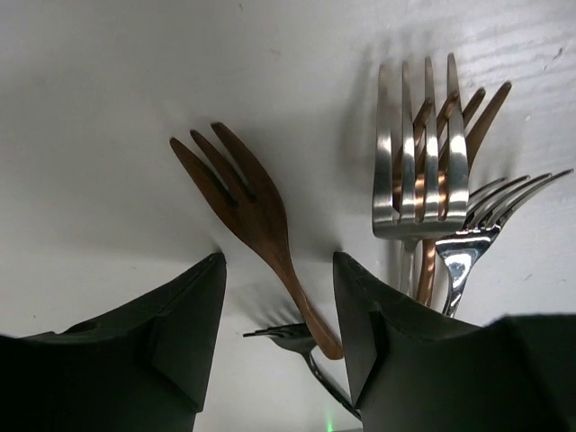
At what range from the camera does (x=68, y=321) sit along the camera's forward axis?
18.1cm

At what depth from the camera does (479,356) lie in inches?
1.51

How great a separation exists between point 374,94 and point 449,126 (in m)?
0.022

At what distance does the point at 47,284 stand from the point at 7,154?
73 mm

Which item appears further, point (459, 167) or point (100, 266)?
point (100, 266)

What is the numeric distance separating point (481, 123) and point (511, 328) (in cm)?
8.2

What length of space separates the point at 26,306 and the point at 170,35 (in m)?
0.156

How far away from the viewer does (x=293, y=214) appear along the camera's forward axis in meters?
0.132

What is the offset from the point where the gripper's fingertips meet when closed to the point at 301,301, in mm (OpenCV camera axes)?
(11, 22, 15)

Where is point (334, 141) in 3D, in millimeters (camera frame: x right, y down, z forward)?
(14, -25, 110)

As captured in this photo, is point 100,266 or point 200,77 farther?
point 100,266

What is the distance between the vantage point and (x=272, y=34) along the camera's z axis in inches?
3.46

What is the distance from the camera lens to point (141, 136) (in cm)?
10.7

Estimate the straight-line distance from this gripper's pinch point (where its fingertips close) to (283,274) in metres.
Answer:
0.007

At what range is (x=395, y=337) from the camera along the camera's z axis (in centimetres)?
6.2

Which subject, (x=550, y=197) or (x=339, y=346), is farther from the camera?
(x=339, y=346)

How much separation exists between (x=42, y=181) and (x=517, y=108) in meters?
0.153

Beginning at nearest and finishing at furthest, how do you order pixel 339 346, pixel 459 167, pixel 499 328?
1. pixel 499 328
2. pixel 459 167
3. pixel 339 346

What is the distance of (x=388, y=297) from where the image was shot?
92 millimetres

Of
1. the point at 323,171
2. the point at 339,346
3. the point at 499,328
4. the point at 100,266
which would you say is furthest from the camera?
the point at 339,346

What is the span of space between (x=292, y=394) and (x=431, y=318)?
21.8 cm

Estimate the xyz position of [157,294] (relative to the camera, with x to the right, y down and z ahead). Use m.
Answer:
(-0.037, 0.020, 0.097)

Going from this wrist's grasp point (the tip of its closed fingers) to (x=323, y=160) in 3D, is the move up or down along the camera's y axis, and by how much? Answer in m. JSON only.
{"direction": "up", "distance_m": 0.036}

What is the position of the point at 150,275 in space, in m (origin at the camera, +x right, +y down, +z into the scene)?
(-0.062, 0.024, 0.156)

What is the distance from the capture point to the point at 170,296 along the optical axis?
94mm

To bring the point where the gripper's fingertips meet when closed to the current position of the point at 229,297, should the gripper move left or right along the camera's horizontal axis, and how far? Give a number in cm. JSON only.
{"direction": "left", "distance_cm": 2.3}

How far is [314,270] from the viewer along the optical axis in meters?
0.157
